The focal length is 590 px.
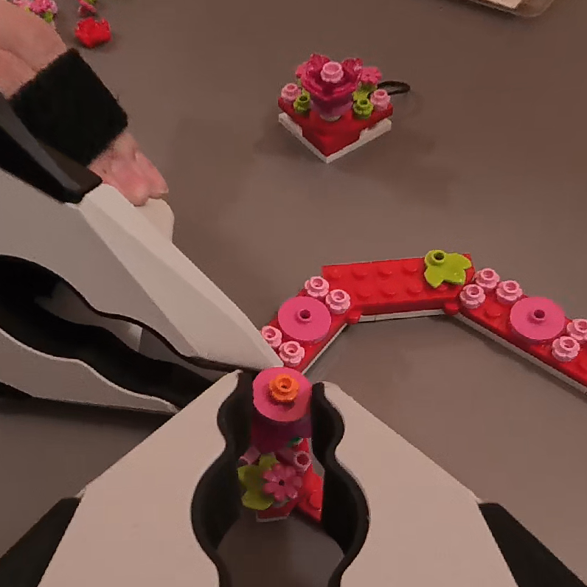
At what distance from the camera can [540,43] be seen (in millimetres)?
292

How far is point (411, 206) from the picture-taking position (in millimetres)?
232

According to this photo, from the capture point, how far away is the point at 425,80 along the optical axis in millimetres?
280

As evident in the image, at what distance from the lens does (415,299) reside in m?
0.192

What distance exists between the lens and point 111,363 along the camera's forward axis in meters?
0.166
